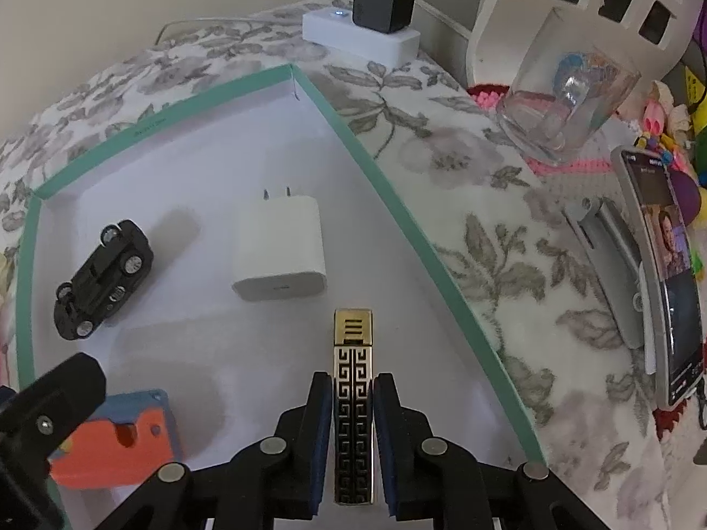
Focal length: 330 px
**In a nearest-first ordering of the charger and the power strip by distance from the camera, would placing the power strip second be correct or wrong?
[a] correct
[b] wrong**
[a] correct

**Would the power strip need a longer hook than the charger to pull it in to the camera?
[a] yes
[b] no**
[a] yes

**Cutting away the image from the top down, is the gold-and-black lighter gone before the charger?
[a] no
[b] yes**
[a] no

